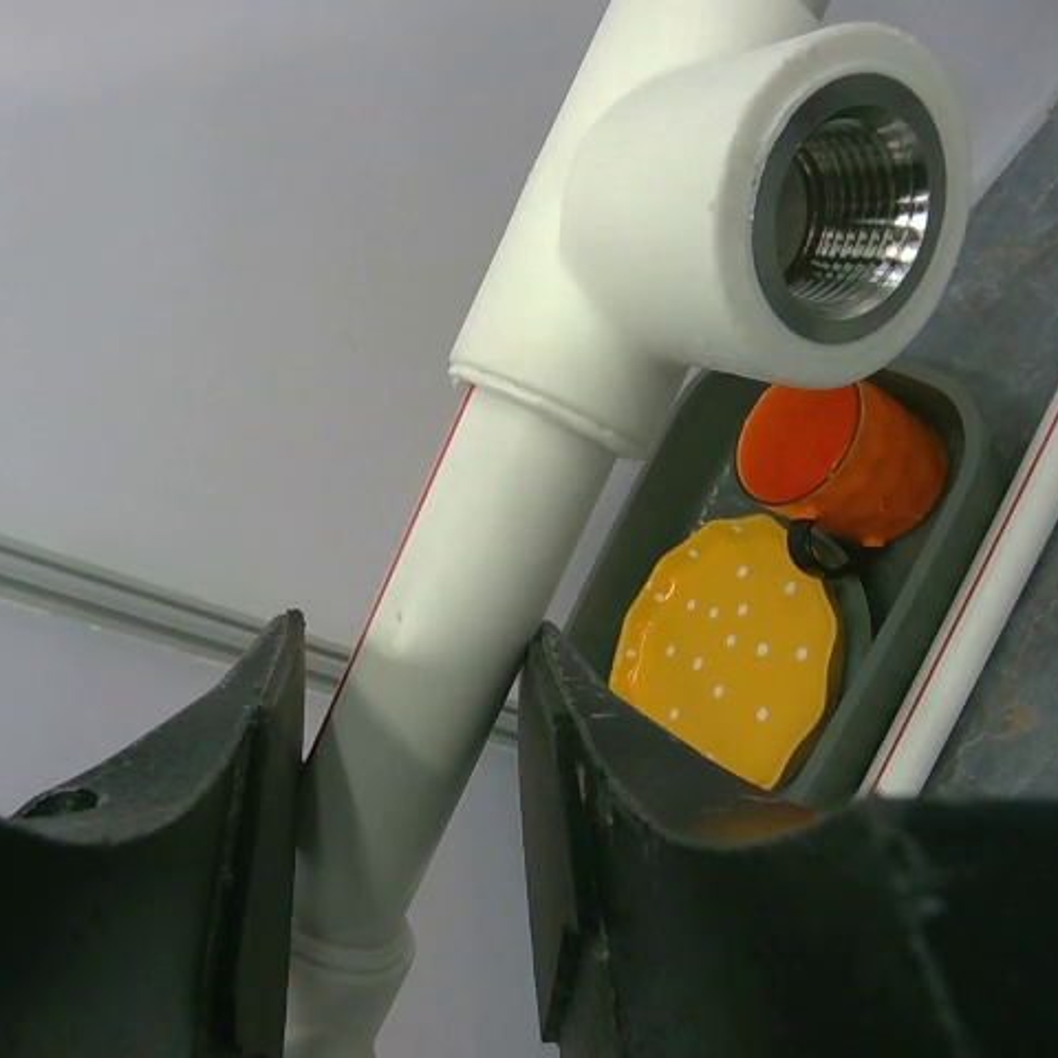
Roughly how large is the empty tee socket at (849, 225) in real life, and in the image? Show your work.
Real span ≈ 2.8 cm
Edge pixels: (849, 78), (849, 340)
Span in pixels = 340 - 78 = 262 px
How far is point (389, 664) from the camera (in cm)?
12.9
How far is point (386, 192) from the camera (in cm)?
52.2
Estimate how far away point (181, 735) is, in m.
0.095
